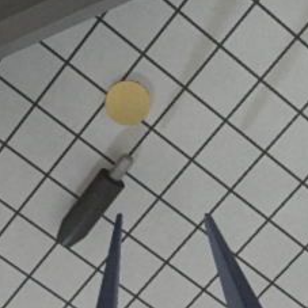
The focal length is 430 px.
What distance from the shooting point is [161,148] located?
17.6 centimetres

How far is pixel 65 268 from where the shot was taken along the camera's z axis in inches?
7.51

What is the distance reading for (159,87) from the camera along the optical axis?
16.8 centimetres

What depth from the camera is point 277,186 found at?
0.18 m

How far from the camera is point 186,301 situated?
0.645ft

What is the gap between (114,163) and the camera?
0.18 metres
